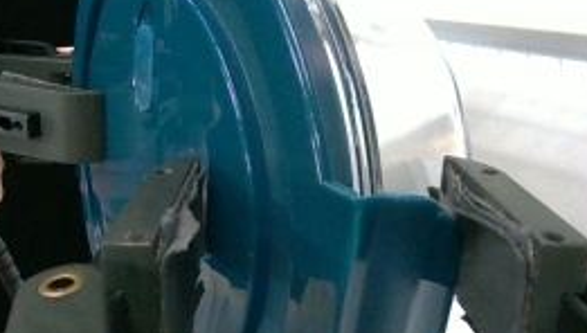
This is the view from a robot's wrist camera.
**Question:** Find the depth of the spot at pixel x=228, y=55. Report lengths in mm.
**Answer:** ~93 millimeters

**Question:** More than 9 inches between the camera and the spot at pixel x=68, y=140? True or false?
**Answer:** false

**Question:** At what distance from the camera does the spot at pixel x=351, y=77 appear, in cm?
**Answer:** ~8.2 centimeters

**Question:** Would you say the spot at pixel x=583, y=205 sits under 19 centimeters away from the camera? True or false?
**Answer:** false

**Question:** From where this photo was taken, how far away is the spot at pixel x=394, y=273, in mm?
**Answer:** ~72 millimeters

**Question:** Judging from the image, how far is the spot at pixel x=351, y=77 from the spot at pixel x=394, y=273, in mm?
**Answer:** ~32 millimeters

